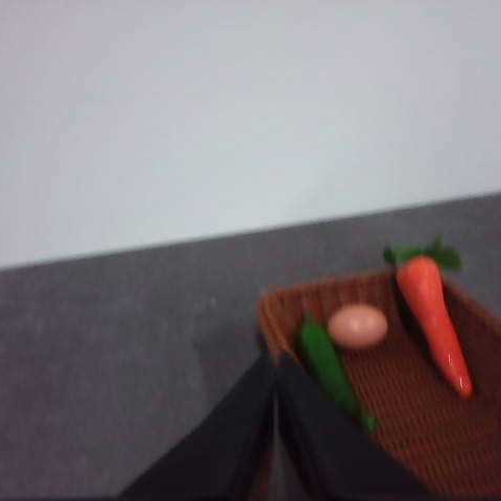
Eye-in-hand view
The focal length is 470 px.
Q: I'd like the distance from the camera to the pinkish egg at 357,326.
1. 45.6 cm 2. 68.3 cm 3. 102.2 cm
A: 1
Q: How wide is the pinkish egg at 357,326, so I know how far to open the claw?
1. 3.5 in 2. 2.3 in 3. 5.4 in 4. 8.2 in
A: 2
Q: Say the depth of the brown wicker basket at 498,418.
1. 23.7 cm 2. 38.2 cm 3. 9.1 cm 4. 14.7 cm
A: 2
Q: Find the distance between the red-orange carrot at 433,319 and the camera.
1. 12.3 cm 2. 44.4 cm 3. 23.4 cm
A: 2
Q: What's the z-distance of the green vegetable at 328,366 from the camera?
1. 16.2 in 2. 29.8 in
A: 1
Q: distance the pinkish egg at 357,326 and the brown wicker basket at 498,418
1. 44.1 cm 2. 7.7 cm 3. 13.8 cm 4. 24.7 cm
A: 3
